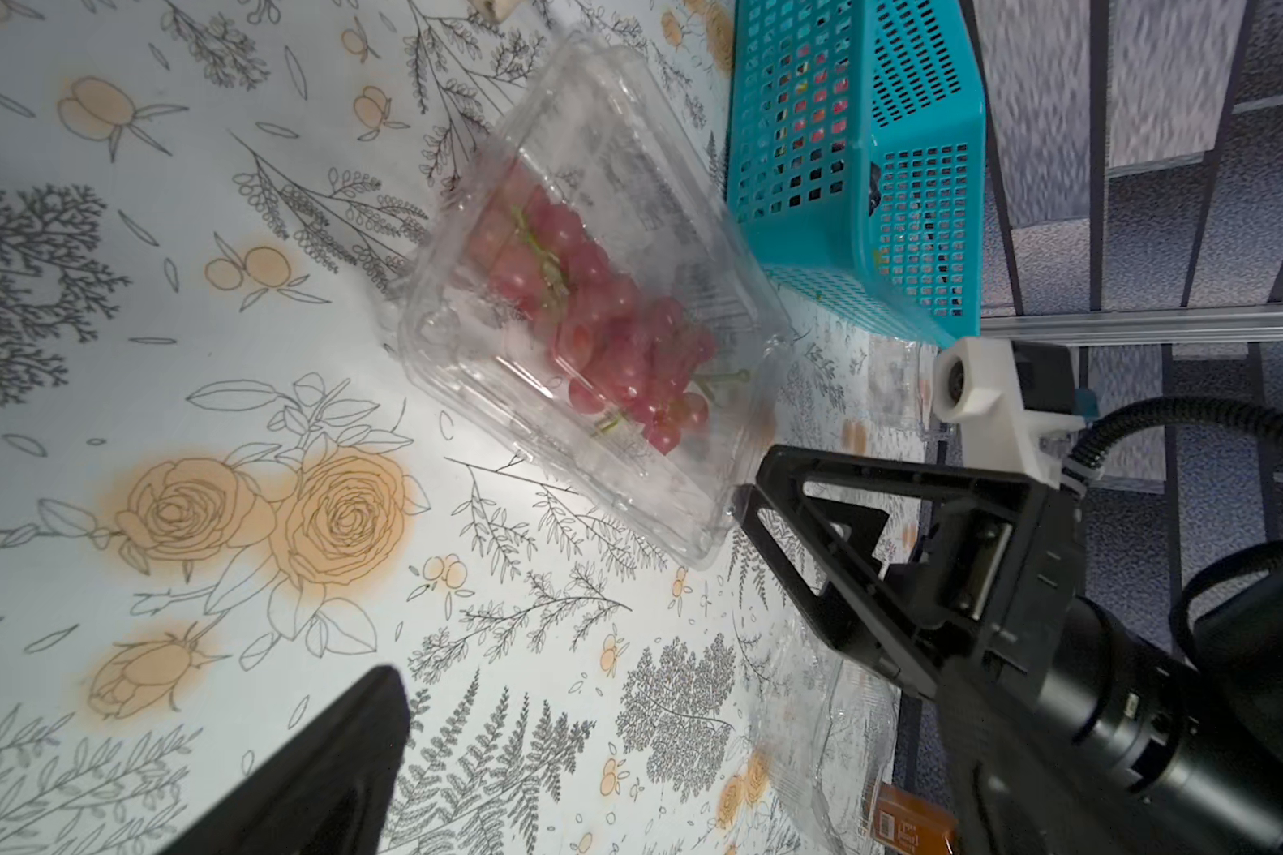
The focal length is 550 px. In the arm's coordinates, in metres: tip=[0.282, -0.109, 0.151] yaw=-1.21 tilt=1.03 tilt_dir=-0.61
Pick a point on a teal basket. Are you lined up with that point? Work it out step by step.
Teal basket: pixel (860, 104)
Spot straight below the gripper: (323, 556)
Offset right in the image: about 0.190 m
Offset up in the image: about 0.181 m
Image right, in the arm's axes = (cos(yaw), sin(yaw)) = (cos(-1.21), sin(-1.21)) = (0.353, -0.936)
Image up, in the arm's axes = (-sin(yaw), cos(yaw)) = (0.936, 0.353)
Move = offset right * image right + offset up * image up = 0.190 * (0.353, -0.936) + 0.181 * (0.936, 0.353) = (0.236, -0.114) m
Goal = tip + move = (0.282, -0.109) + (0.236, -0.114) = (0.518, -0.223) m
Length of the move = sqrt(0.236^2 + (-0.114)^2) = 0.262 m
Lined up (within 0.02 m)? 0.262 >= 0.02, so no
